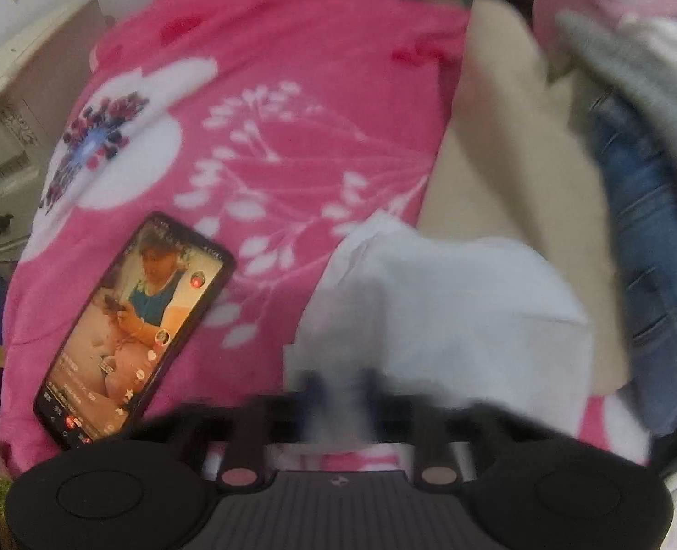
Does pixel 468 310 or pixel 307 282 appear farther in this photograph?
pixel 307 282

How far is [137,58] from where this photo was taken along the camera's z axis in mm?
261

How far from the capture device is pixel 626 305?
0.437ft

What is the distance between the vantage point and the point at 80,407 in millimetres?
144

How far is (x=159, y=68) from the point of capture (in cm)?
25.0

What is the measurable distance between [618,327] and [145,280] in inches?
10.43

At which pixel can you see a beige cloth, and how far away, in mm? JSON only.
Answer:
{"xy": [502, 164], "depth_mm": 167}

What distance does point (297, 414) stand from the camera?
0.278ft

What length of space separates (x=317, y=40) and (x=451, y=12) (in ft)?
0.57

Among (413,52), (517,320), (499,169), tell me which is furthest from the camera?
(413,52)

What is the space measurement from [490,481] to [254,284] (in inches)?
6.02

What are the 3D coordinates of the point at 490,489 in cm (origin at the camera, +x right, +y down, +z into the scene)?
(2.8, 3.9, 5.0)

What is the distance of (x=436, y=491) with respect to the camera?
0.05 meters

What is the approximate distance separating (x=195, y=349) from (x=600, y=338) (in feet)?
0.70

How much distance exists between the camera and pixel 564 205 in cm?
14.6

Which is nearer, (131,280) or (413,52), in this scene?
(131,280)

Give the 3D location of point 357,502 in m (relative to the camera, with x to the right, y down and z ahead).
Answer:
(0.003, 0.039, 0.050)

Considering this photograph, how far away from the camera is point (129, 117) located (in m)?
0.23
